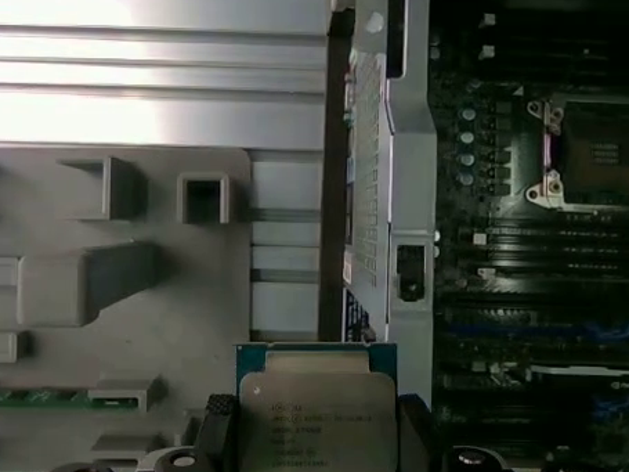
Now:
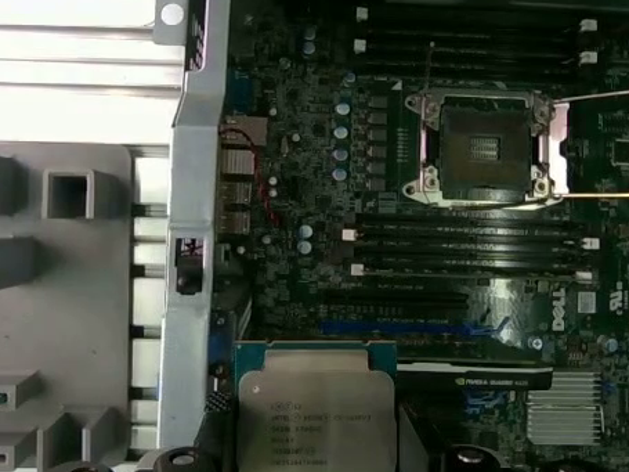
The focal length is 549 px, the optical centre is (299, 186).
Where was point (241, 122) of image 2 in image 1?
hidden
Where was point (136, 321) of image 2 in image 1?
[254, 326]
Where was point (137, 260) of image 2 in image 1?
[255, 265]
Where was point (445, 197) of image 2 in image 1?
[567, 201]
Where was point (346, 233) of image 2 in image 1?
[477, 237]
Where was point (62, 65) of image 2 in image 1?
[179, 69]
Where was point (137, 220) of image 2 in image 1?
[255, 224]
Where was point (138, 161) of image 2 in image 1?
[257, 165]
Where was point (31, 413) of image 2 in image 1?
[154, 417]
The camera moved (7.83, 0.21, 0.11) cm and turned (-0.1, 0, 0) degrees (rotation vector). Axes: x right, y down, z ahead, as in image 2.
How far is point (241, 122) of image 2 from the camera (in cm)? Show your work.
Match in image 1: hidden, so can't triangulate
Depth ~ 31.7 cm
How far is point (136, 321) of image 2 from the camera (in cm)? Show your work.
Match in image 1: (254, 326)
Lens distortion: small
Without the rotation = (254, 326) rotated by (0.1, 0, 0) degrees = (254, 325)
Shift in x = 254 - 136 = 118 px
Pixels from centre = 254 - 299 = -45 px
Depth = (focal length * move right - pixels from centre * move ahead) / shift = (549 * 7.83 - (-45) * 0.11) / 118 = (4298.67 - (-4.95)) / 118 = 4303.62 / 118 = 36.5 cm
